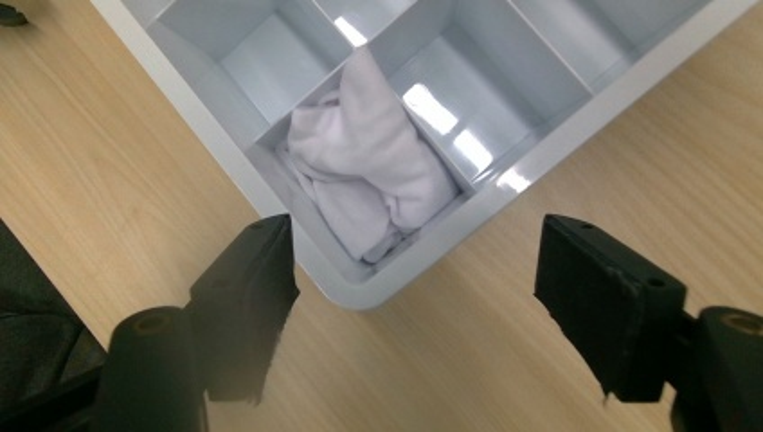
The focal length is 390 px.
- the soft white cloth est. width (mm): 55
- estimated depth of the dark grey trouser fabric at <51, 350> (mm): 322
- straight-line distance the dark grey trouser fabric at <51, 350> to the soft white cloth at <375, 179> (mm): 338
